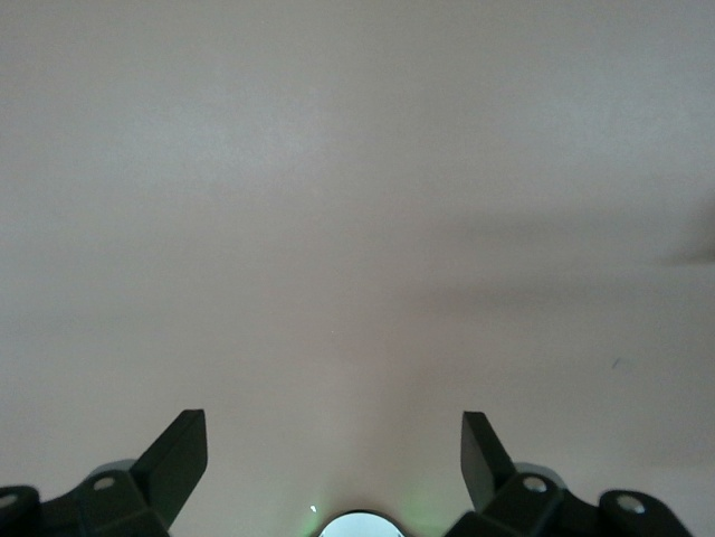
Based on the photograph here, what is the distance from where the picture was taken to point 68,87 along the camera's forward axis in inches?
22.18

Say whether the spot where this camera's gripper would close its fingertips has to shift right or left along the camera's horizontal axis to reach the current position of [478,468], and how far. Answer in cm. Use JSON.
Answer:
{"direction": "right", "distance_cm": 4.5}

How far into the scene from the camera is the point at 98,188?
0.592m

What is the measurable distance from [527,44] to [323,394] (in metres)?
0.547

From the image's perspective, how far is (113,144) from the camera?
57.8 centimetres

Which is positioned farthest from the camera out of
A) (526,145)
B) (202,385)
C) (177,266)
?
(202,385)

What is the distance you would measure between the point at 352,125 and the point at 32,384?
0.621 meters

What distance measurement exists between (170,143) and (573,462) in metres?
0.747

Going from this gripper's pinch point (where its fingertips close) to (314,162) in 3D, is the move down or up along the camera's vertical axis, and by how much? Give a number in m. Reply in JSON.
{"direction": "up", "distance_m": 0.209}

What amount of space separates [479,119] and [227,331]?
1.493 feet

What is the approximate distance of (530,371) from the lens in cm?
62.9

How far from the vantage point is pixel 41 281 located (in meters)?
0.625

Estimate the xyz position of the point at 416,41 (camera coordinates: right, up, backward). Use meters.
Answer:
(0.069, 0.288, -0.536)

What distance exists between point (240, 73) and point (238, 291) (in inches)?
11.43

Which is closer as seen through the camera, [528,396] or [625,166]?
[625,166]

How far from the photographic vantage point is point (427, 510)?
0.687m

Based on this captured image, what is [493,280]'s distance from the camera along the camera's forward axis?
601 mm

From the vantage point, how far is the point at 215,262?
609 millimetres

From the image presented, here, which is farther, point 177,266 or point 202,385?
point 202,385

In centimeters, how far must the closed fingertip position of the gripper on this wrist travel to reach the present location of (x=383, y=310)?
45.4

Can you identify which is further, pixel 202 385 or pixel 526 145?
pixel 202 385

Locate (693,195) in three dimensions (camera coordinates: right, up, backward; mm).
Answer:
(438, 103, -566)

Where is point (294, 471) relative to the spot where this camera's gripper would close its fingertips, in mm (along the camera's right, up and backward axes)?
(-95, -250, -516)

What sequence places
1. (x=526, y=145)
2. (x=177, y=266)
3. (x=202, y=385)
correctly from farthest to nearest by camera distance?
1. (x=202, y=385)
2. (x=177, y=266)
3. (x=526, y=145)

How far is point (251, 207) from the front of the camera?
59.0 cm

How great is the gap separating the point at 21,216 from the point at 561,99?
2.453 feet

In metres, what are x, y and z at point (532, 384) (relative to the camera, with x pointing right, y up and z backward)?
(0.251, -0.163, -0.633)
